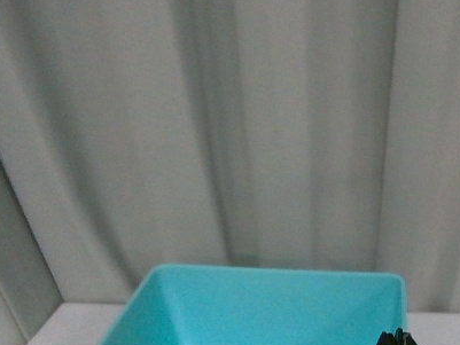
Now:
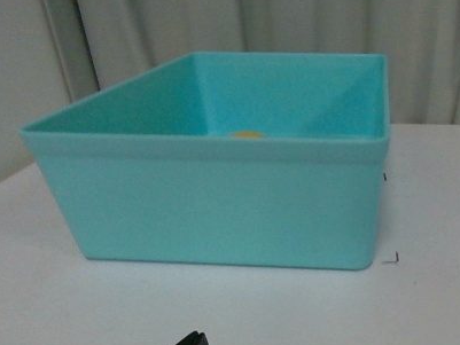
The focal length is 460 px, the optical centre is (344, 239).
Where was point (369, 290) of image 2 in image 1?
out of view
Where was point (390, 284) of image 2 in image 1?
out of view
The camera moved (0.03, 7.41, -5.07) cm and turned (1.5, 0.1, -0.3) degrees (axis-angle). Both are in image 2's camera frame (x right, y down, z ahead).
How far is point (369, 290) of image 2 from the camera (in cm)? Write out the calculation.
Same point in image 1: out of view, so can't triangulate
Depth ≈ 34.6 cm
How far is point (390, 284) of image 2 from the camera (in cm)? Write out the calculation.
Same point in image 1: out of view, so can't triangulate
Depth ≈ 35.2 cm
